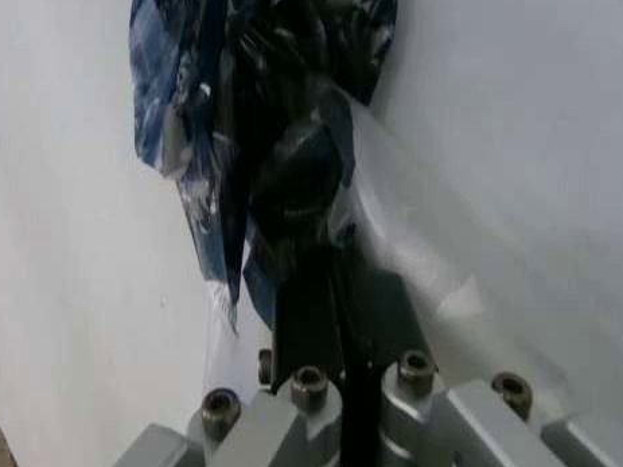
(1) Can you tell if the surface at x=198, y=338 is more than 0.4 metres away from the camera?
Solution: no
